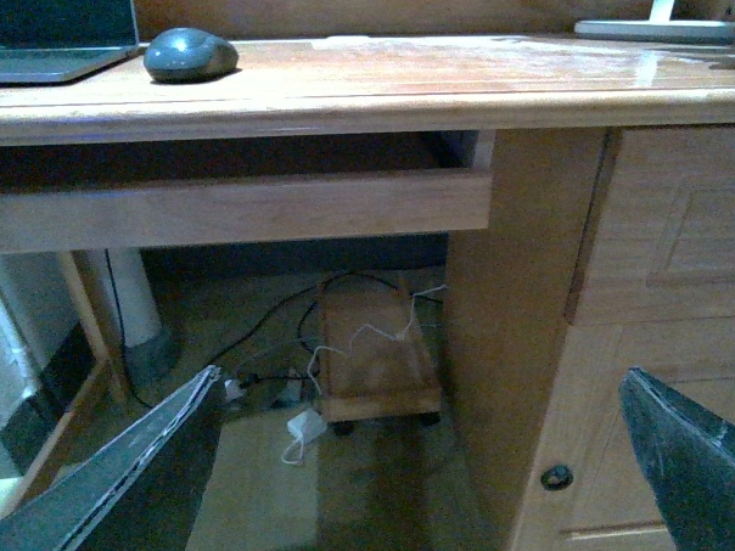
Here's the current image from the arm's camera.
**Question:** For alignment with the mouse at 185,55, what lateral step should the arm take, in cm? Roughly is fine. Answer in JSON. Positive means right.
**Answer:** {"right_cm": -16}

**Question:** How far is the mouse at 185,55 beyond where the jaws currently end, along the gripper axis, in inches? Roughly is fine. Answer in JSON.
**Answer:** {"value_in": 13}

